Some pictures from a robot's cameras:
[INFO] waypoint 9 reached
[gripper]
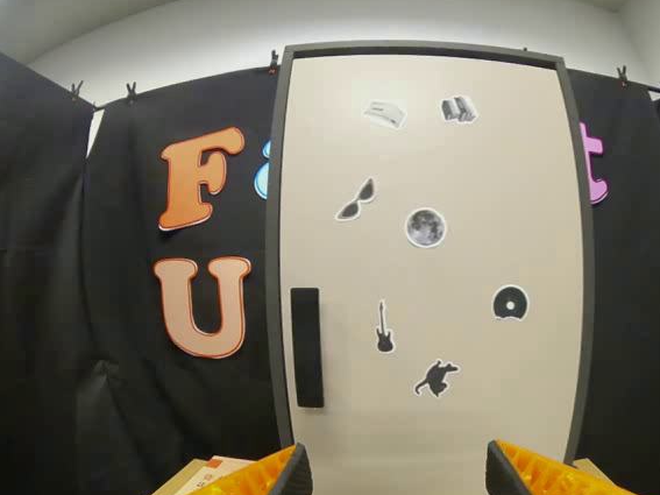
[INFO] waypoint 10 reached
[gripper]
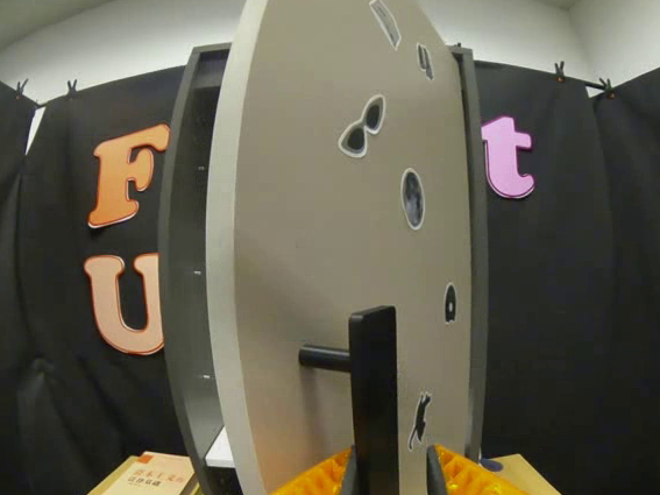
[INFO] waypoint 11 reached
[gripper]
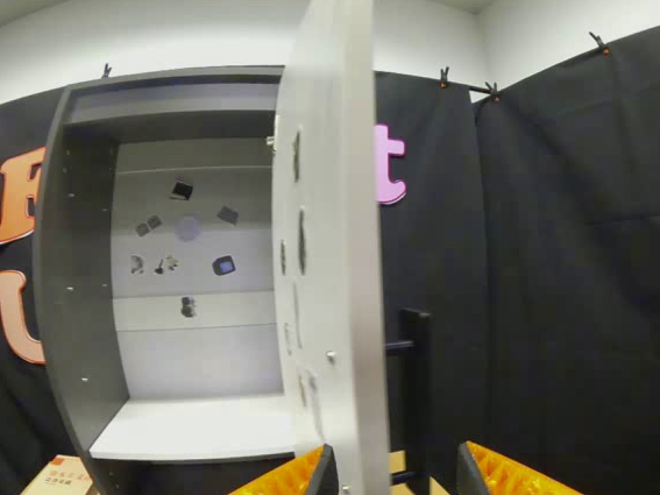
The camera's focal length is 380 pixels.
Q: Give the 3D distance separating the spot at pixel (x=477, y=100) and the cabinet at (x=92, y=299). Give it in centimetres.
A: 144.3 centimeters.
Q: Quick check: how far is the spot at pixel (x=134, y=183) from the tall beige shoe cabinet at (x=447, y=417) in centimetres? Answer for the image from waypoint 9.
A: 110.3 centimeters.
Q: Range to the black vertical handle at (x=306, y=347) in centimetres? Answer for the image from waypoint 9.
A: 38.4 centimeters.
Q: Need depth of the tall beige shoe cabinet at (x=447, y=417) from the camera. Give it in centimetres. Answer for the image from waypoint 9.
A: 37.5 centimeters.
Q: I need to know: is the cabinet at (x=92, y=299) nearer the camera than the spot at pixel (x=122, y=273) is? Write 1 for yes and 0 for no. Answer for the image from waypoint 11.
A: 1
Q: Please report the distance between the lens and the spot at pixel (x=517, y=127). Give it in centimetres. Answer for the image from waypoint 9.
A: 40.6 centimeters.
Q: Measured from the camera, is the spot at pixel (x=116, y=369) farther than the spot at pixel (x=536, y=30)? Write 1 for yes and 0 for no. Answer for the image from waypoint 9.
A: 0
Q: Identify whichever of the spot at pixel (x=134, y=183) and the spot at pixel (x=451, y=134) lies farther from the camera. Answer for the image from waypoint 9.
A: The spot at pixel (x=134, y=183).
